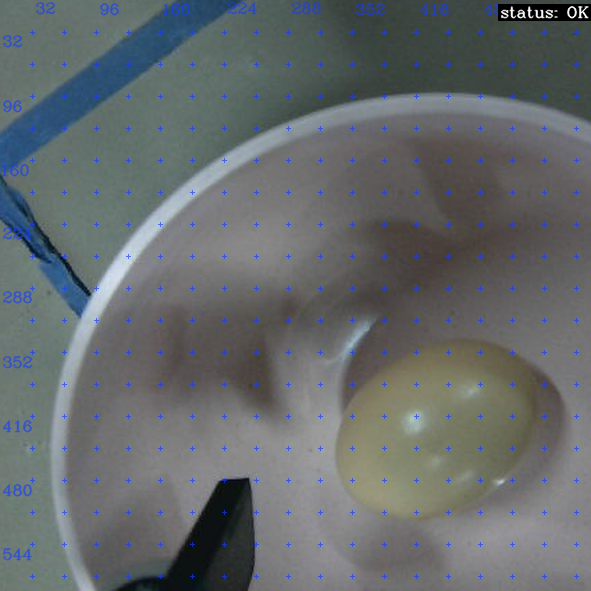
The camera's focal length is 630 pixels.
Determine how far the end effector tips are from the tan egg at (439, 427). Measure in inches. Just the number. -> 0.7
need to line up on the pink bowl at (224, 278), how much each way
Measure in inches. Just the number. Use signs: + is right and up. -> -2.1, 2.2
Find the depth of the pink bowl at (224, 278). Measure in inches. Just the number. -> 5.9
